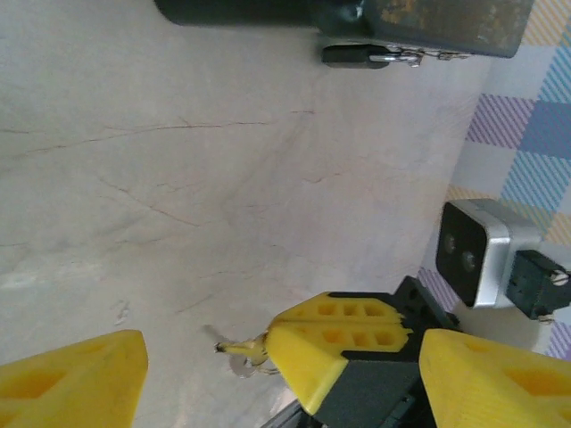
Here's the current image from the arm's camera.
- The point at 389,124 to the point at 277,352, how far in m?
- 0.247 meters
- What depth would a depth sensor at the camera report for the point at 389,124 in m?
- 0.329 meters
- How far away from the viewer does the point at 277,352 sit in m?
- 0.164 meters
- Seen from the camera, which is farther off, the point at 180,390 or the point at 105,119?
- The point at 180,390
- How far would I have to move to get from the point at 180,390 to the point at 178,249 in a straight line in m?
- 0.100 meters
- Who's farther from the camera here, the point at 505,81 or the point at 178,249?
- The point at 505,81
